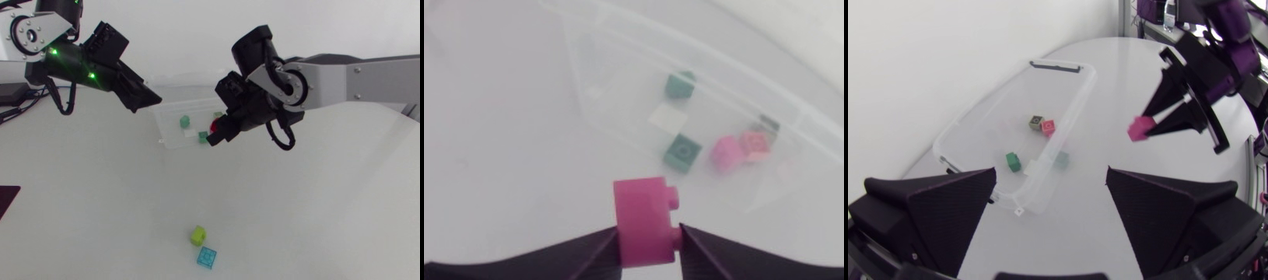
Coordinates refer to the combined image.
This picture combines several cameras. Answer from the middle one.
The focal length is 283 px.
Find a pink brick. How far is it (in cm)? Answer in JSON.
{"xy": [646, 222], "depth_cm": 9.6}
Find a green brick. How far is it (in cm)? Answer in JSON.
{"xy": [682, 86], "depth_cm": 19.8}
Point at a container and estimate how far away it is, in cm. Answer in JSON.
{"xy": [595, 73], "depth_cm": 23.9}
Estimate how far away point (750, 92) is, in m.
0.154
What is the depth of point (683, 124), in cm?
23.9
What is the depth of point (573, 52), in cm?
22.6
